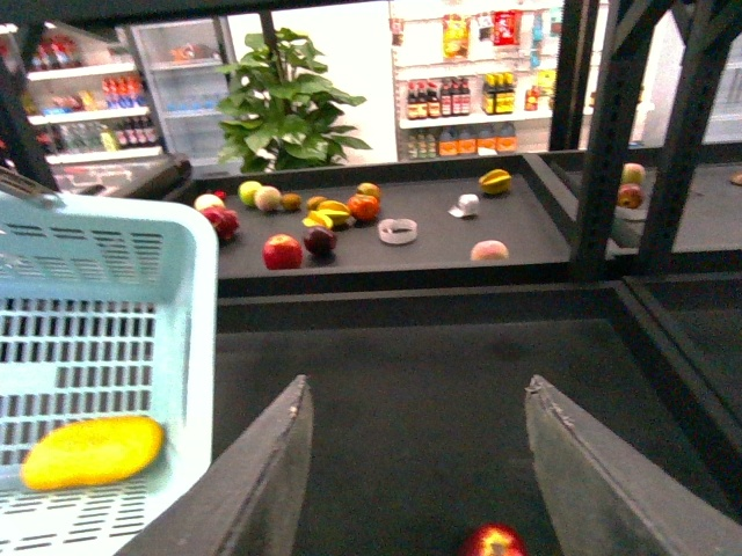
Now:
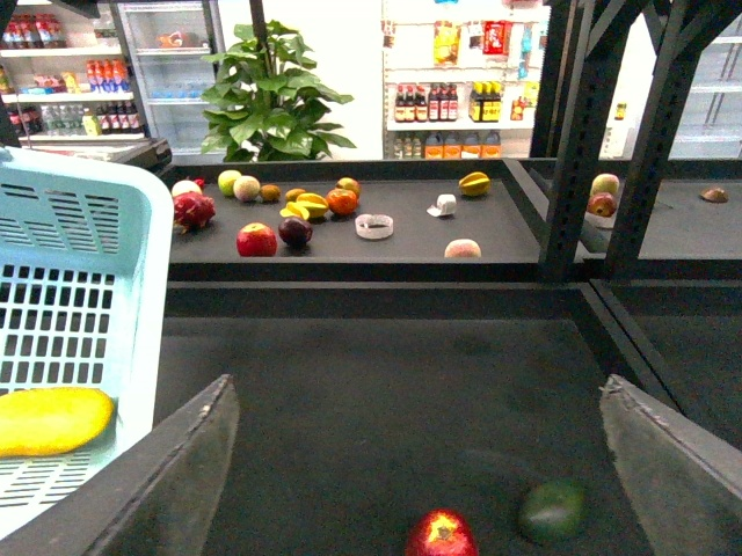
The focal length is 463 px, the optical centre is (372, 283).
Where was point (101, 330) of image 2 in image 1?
[146, 358]
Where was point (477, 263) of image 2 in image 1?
[506, 265]
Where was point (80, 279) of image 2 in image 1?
[123, 309]
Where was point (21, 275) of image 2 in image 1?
[68, 308]
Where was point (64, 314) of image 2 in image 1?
[110, 344]
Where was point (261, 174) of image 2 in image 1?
[280, 183]
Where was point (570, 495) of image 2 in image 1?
hidden
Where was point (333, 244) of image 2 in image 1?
[358, 252]
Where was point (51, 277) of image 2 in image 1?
[96, 309]
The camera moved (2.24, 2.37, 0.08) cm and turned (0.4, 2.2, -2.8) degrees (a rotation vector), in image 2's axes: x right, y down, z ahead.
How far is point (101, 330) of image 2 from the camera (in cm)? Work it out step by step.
In image 1: (146, 358)
Lens distortion: small
Without the rotation = (146, 358) rotated by (-0.4, -2.2, 2.8) degrees = (120, 351)
Disparity in y = 351 - 330 = 21 px
Pixels from centre = 351 - 283 = 68 px
Depth = (focal length · move down - pixels from centre · move ahead) / disparity = (463 · 2.37 - 68 · 0.08) / 21 = (1097.31 - 5.44) / 21 = 1091.87 / 21 = 52.0 cm
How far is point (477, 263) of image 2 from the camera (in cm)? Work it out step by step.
In image 1: (506, 265)
Lens distortion: small
Without the rotation = (506, 265) rotated by (-0.4, -2.2, 2.8) degrees = (488, 274)
Disparity in x = 488 - 477 = 11 px
Pixels from centre = 488 - 372 = 116 px
Depth = (focal length · move right - pixels from centre · move ahead) / disparity = (463 · 2.24 - 116 · 0.08) / 11 = (1037.12 - 9.28) / 11 = 1027.84 / 11 = 93.4 cm
